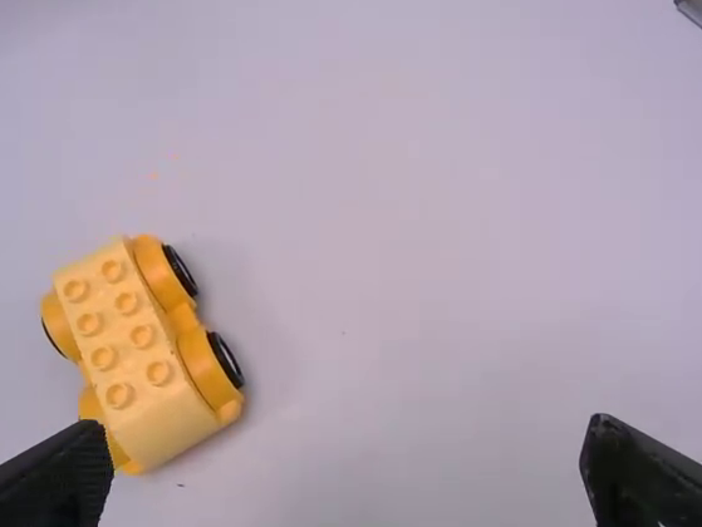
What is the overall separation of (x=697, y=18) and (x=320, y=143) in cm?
24.2

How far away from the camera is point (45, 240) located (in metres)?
0.246

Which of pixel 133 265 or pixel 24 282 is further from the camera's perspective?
pixel 24 282

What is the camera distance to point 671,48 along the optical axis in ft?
0.952

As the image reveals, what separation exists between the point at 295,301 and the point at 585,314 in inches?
5.27

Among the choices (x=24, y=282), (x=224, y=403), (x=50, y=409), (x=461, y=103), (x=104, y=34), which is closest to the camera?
(x=224, y=403)

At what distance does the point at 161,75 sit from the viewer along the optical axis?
0.288 m

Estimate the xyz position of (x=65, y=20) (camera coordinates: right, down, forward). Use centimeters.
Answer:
(-18.2, -15.5, 30.8)

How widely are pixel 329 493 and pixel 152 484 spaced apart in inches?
2.90

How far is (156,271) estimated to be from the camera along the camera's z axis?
0.662ft

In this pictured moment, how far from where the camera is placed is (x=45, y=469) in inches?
2.93

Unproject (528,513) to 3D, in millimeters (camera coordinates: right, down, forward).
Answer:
(70, 100, 195)

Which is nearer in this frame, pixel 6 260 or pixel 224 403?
pixel 224 403

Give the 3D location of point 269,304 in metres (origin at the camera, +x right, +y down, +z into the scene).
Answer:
(-0.038, 0.019, 0.231)

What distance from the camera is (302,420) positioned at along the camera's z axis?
0.690ft

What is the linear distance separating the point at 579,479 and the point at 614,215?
0.128 m

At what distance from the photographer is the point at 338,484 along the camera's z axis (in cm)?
20.0

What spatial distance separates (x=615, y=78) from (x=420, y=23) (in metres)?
0.118

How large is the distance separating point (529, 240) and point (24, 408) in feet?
0.807

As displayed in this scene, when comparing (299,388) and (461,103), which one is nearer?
(299,388)

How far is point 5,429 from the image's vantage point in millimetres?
210

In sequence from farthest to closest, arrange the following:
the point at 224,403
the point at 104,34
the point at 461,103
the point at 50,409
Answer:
the point at 104,34
the point at 461,103
the point at 50,409
the point at 224,403

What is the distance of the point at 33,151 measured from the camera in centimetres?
26.8
